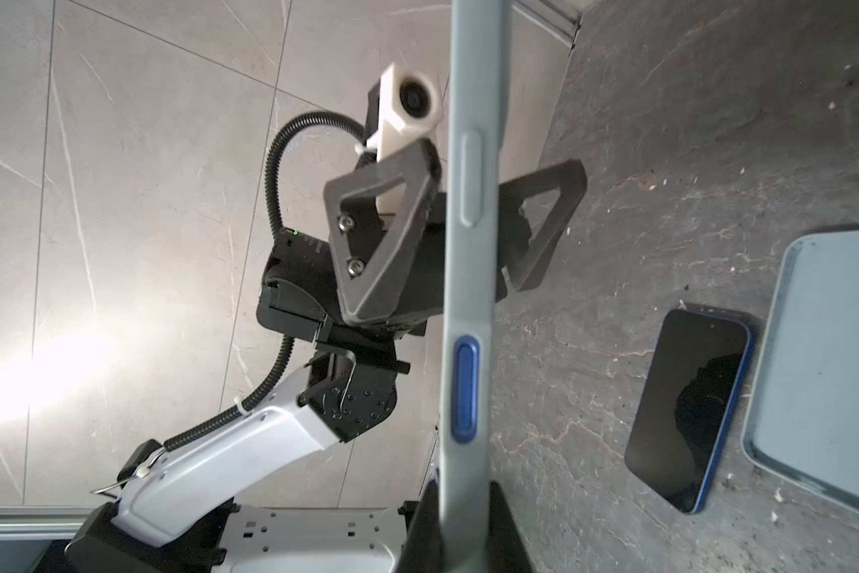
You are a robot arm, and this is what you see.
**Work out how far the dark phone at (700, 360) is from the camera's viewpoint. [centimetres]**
About 27.7 cm

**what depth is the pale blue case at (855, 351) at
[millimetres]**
About 204 mm

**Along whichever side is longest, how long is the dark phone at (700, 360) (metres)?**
About 0.147 m

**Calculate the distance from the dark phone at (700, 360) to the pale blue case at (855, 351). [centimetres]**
About 8.6 cm

